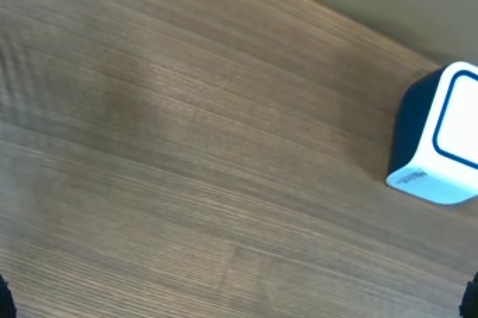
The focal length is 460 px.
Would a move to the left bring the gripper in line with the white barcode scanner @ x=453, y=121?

no

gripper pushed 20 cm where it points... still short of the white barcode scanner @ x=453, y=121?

yes

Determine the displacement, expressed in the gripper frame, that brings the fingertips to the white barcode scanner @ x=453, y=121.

right by 19.9 cm, then down by 10.1 cm, then forward by 31.8 cm

